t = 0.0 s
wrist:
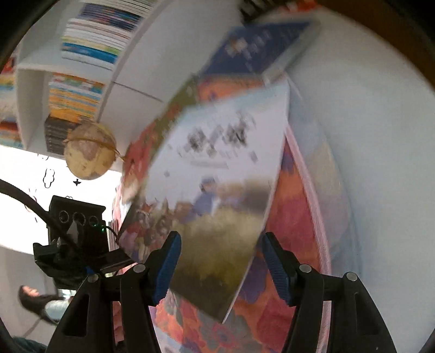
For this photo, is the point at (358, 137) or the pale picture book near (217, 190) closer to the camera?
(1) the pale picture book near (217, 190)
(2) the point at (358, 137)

(2) the point at (358, 137)

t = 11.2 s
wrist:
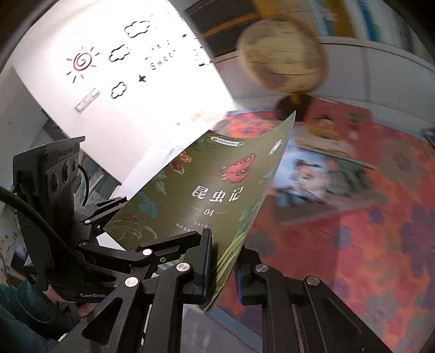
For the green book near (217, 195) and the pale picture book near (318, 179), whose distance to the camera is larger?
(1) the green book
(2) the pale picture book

(2) the pale picture book

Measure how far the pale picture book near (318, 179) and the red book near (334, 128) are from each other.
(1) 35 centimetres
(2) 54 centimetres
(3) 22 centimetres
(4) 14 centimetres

(4) 14 centimetres

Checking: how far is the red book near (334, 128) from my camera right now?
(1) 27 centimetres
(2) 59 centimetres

(1) 27 centimetres

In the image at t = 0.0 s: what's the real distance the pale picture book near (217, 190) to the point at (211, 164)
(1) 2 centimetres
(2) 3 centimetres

(2) 3 centimetres

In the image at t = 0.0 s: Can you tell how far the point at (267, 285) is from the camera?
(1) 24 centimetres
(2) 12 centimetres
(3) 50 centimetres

(2) 12 centimetres

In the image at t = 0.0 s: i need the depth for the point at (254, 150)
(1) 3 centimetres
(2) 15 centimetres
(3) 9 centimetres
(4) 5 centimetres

(2) 15 centimetres

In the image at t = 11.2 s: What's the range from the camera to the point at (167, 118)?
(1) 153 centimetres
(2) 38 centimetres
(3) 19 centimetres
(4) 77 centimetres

(1) 153 centimetres

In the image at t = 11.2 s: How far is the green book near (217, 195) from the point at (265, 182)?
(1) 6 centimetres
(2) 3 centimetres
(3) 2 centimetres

(1) 6 centimetres

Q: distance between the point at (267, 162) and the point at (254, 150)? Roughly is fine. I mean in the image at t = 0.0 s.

2 centimetres

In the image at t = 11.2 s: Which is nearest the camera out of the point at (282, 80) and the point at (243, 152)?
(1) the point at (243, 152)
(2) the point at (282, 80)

(1) the point at (243, 152)

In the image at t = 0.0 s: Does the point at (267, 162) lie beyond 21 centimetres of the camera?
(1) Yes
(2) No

(2) No

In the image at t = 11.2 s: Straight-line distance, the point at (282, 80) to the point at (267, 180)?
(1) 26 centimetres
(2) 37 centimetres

(1) 26 centimetres

